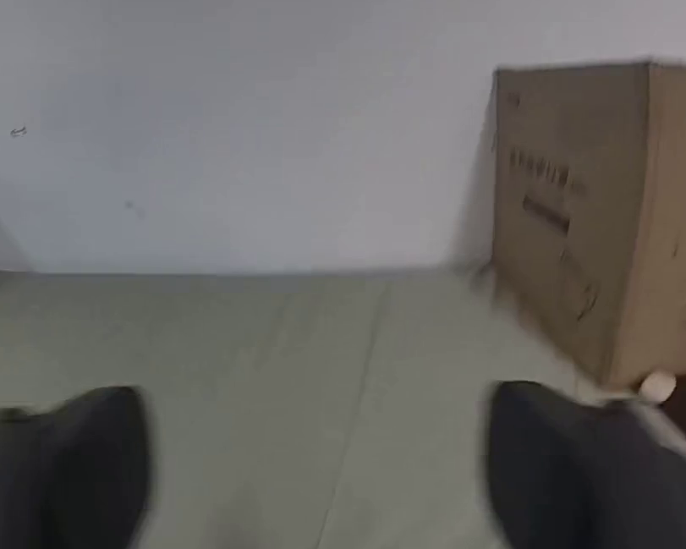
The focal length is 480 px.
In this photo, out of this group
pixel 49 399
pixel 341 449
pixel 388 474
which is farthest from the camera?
pixel 49 399

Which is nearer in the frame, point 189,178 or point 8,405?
point 8,405

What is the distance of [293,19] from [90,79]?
546mm

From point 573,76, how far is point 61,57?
1188 mm

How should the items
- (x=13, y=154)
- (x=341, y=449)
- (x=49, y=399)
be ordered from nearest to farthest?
(x=341, y=449)
(x=49, y=399)
(x=13, y=154)

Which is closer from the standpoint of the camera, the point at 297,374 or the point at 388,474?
the point at 388,474

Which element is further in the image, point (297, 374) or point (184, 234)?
point (184, 234)

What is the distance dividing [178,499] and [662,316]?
0.723 meters

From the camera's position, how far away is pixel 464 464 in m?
0.583

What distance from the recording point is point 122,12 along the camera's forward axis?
3.203 feet

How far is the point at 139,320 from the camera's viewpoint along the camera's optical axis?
0.948 meters

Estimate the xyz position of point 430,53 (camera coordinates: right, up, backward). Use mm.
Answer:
(218, 525, -1065)

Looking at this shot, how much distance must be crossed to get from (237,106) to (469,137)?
1.911 feet

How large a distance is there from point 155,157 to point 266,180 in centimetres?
29.2

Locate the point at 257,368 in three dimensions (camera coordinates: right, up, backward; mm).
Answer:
(-142, -162, -805)

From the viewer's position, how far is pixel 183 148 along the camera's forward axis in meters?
1.116

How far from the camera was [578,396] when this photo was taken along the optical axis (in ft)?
2.283

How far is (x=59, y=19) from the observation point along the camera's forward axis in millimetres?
966

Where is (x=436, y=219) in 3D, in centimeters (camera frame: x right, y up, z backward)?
(24.3, 13.7, -122.2)

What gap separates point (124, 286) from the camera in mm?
1114

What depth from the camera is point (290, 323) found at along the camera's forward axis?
0.957 meters

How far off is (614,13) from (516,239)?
0.681 m

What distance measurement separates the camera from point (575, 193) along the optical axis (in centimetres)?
78.2
